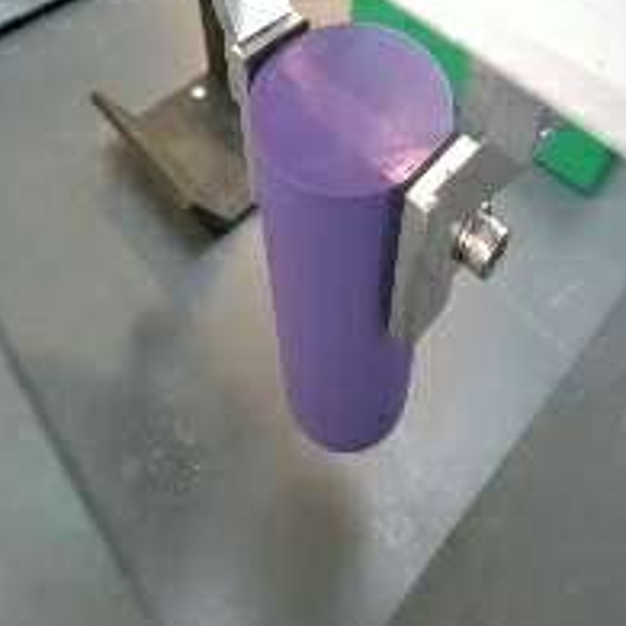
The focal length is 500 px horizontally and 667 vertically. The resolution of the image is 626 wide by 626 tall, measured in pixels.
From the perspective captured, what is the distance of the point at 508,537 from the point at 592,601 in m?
0.047

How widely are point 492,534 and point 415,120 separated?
16.3 centimetres

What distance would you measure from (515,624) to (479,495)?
0.224 feet

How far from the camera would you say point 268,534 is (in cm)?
25.2

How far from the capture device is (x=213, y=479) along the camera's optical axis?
265 millimetres

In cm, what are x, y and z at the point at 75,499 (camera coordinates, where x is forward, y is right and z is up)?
(24.7, -11.8, -7.0)

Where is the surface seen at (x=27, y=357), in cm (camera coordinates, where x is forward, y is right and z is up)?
(30.3, -17.3, -2.1)

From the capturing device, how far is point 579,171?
357 millimetres

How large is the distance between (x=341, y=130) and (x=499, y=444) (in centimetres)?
20.2

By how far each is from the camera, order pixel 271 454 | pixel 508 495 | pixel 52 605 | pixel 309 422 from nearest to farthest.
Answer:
1. pixel 309 422
2. pixel 52 605
3. pixel 508 495
4. pixel 271 454

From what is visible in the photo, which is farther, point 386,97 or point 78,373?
point 78,373

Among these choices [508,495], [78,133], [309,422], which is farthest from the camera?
[78,133]

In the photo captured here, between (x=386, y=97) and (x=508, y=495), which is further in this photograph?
(x=508, y=495)

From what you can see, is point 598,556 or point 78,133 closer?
point 598,556

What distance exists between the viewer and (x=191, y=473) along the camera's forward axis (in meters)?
0.267

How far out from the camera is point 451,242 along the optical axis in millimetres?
110

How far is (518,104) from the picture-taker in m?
0.089

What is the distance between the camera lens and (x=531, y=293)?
1.050 feet

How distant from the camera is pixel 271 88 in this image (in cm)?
12.5

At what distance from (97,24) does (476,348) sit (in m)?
0.407

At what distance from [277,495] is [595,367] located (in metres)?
0.180

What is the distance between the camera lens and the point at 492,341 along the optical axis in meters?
0.303

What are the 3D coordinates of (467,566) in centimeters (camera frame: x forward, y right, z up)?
(21.9, 6.9, -8.5)
